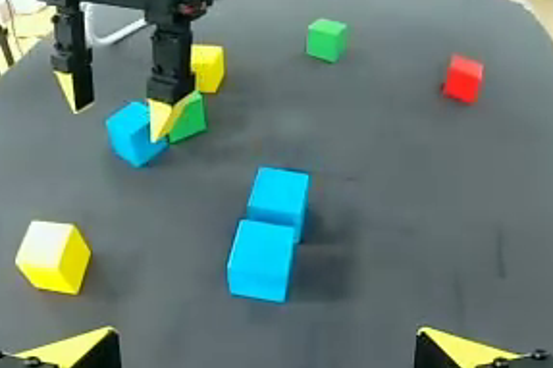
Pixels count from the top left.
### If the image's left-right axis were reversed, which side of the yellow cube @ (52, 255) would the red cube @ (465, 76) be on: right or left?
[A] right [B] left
B

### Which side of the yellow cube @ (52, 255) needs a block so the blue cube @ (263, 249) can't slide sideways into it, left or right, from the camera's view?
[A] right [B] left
A

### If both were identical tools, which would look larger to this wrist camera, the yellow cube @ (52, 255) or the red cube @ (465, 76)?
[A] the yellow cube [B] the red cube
A

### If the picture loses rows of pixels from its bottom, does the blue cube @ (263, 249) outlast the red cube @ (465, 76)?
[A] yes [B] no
B

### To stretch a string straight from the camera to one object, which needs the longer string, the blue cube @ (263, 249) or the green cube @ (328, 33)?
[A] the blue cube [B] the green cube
B

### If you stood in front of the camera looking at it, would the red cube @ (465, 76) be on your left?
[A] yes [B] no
A

